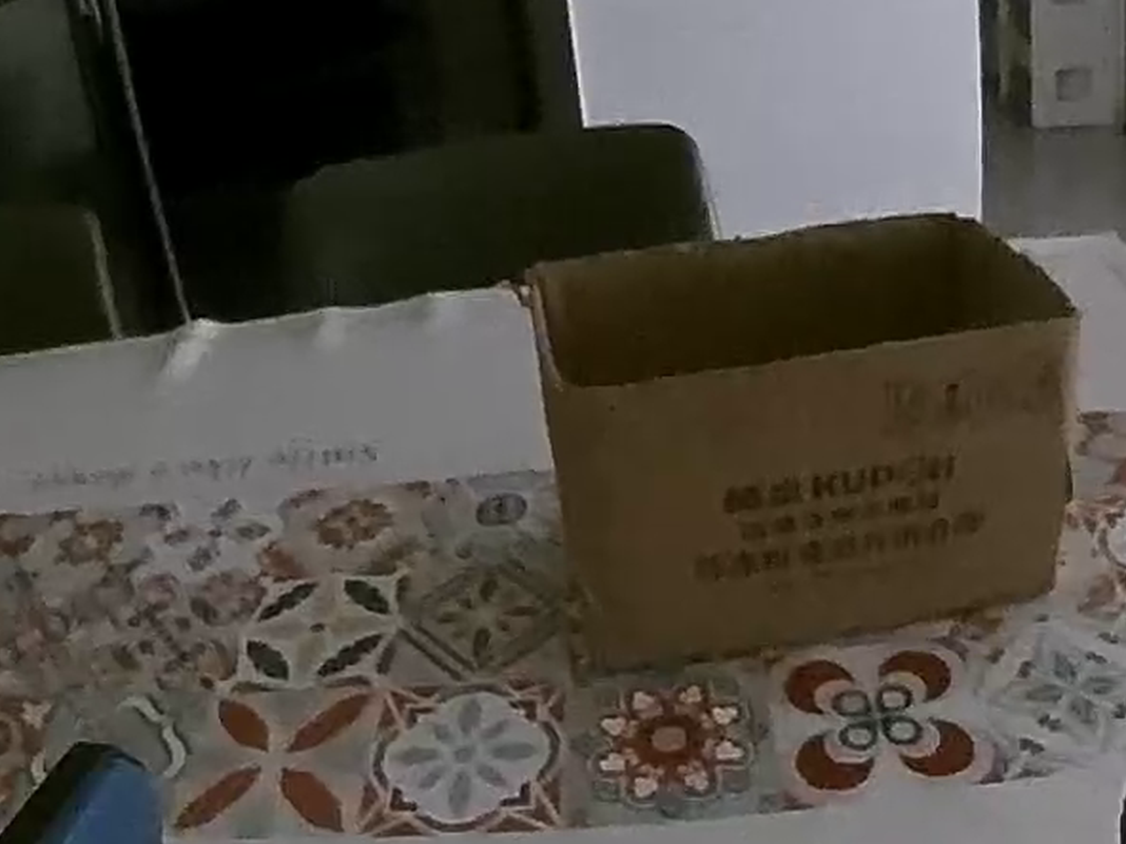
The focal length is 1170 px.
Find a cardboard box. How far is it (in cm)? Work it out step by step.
Location: (818, 428)
Endpoints: (556, 470), (1069, 400)
Apparent size = sqrt((1069 - 556)^2 + (470 - 400)^2) = 518 px
Actual size: about 22.2 cm
Depth = focal length * actual size / apparent size = 1170 * 22.2 / 518 = 50.1 cm
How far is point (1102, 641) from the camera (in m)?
0.513
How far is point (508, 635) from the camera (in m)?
0.567
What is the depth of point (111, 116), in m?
1.715
